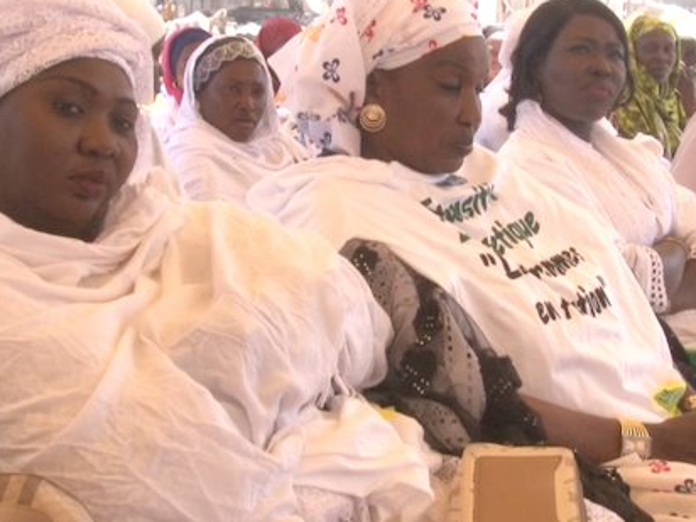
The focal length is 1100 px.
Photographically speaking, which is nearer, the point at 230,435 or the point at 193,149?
the point at 230,435

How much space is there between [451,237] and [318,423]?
25.0 inches

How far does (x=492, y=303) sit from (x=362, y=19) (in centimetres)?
65

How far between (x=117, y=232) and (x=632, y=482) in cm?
105

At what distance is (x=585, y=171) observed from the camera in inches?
122

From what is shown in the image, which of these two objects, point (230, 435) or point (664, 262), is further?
point (664, 262)

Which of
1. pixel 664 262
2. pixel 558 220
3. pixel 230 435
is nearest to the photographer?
pixel 230 435

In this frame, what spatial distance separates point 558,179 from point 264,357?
1.51m

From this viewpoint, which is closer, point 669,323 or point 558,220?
point 558,220

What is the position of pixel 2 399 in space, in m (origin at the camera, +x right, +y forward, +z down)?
(-0.45, 1.46, 0.18)

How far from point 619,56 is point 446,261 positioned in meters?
1.24

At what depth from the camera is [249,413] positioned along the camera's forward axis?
1604 millimetres

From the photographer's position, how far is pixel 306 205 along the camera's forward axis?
2216mm

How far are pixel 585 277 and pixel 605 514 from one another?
0.62 metres

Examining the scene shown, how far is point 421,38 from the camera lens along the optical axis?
2239mm

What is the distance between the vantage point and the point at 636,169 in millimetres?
3179

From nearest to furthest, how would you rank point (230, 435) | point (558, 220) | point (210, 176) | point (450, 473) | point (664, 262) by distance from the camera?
point (230, 435)
point (450, 473)
point (558, 220)
point (664, 262)
point (210, 176)

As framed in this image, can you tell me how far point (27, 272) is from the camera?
1597mm

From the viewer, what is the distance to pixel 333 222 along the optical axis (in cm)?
214

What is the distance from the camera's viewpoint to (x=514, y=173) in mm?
2527

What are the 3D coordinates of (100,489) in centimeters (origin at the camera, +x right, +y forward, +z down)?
(-32, 142, 29)

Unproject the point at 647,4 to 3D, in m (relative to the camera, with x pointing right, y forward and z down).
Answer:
(2.59, 9.37, -2.22)

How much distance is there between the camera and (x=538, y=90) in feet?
10.4
